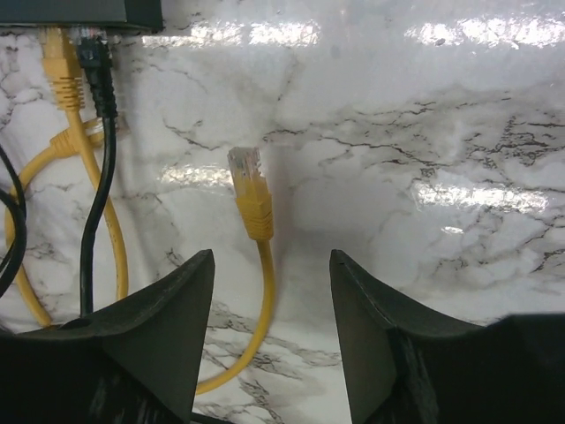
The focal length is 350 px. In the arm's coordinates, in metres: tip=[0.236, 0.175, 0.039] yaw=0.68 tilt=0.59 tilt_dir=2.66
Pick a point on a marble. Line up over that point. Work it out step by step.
Marble: pixel (404, 121)
Spot straight below the gripper: (285, 237)
Error right in the picture ≈ 0.050 m
Error up in the picture ≈ 0.057 m
Picture right, in the arm's axes = (cos(yaw), sin(yaw)) = (cos(0.68), sin(0.68)) = (0.778, 0.629)
Picture up, in the arm's axes = (-sin(yaw), cos(yaw)) = (-0.629, 0.778)
Move = error right · picture right + error up · picture up = 0.050 · (0.778, 0.629) + 0.057 · (-0.629, 0.778) = (0.003, 0.076) m
New position = tip + move = (0.236, 0.175) + (0.003, 0.076) = (0.239, 0.251) m
Distance to move = √(0.003² + 0.076²) = 0.076 m
Already lined up (within 0.02 m)? 0.076 ≥ 0.02, so no
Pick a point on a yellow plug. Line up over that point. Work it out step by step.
Yellow plug: pixel (253, 199)
Spot straight below the gripper: (285, 237)
Error right in the picture ≈ -0.006 m
Error up in the picture ≈ 0.027 m
Picture right, in the arm's axes = (cos(yaw), sin(yaw)) = (cos(0.68), sin(0.68)) = (0.778, 0.629)
Picture up, in the arm's axes = (-sin(yaw), cos(yaw)) = (-0.629, 0.778)
Move = error right · picture right + error up · picture up = -0.006 · (0.778, 0.629) + 0.027 · (-0.629, 0.778) = (-0.022, 0.017) m
New position = tip + move = (0.236, 0.175) + (-0.022, 0.017) = (0.214, 0.192) m
Distance to move = √((-0.022)² + 0.017²) = 0.028 m
Already lined up (within 0.02 m)? 0.028 ≥ 0.02, so no
